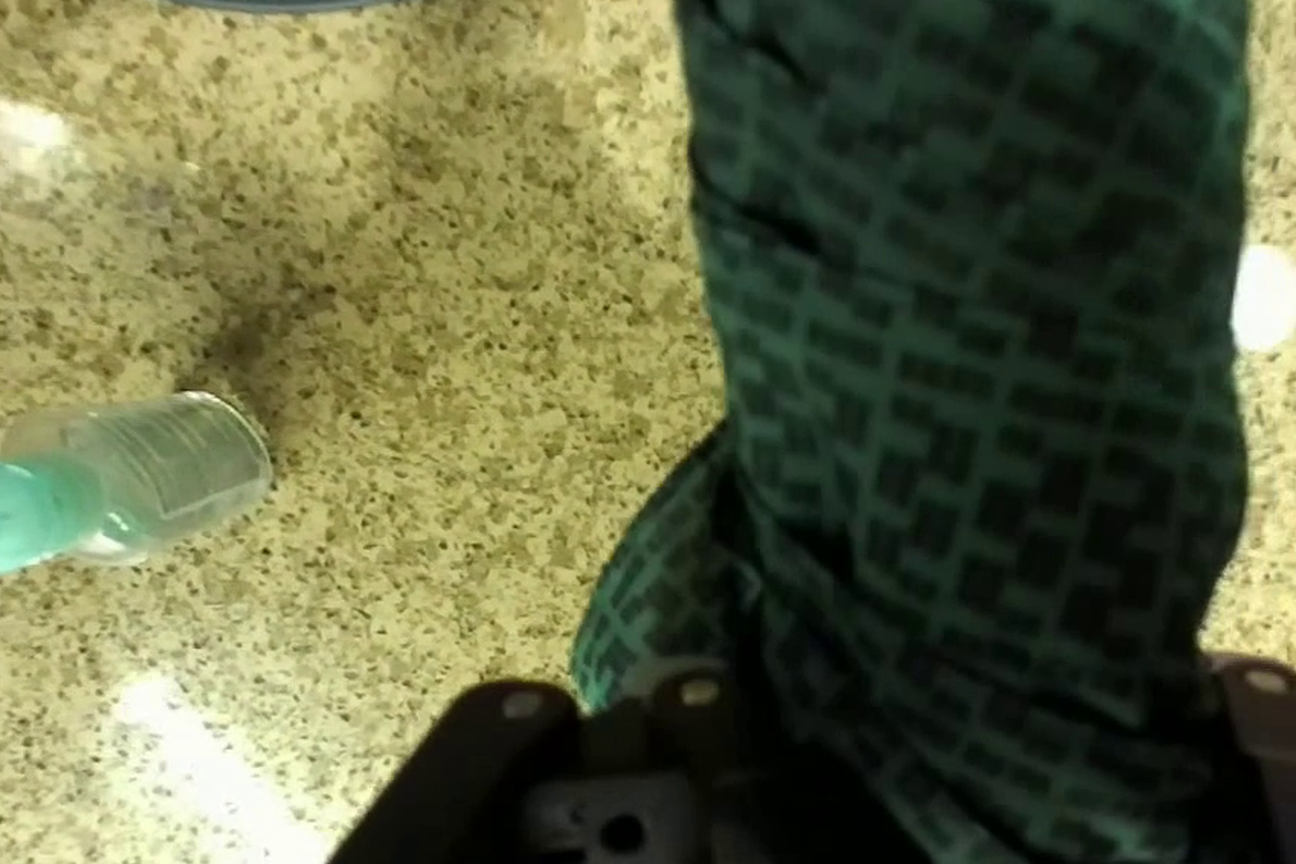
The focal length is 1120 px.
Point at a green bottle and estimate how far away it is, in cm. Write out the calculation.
Pixel: (107, 480)
Edges: (85, 407), (107, 563)
Size in pixels = √((107 − 85)² + (563 − 407)²) = 158 px
Real size ≈ 3.6 cm
Distance = focal length × real size ÷ size in pixels = 1120 × 3.6 ÷ 158 = 25.5 cm
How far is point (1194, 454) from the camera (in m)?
0.103
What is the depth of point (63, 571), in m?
0.336
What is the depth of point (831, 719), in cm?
11.9
